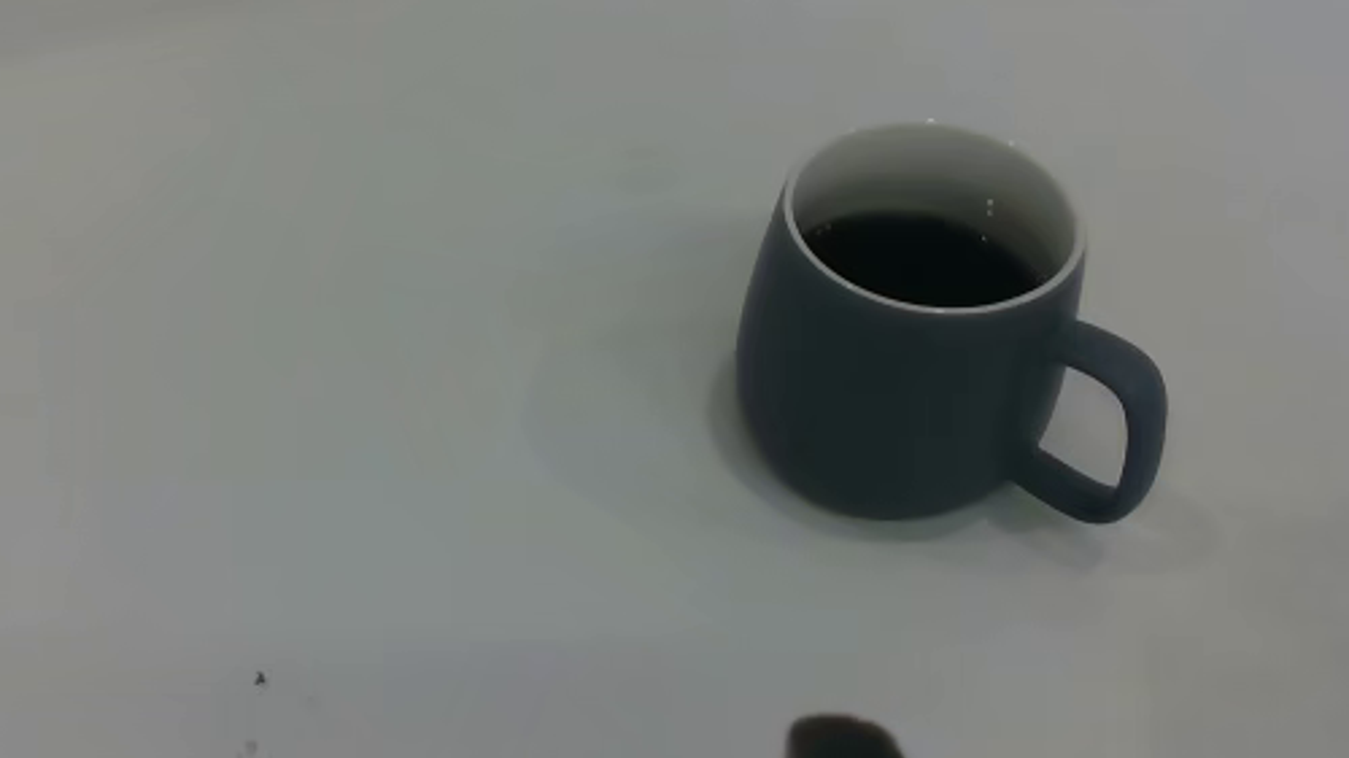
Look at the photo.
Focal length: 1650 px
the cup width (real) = 95 mm
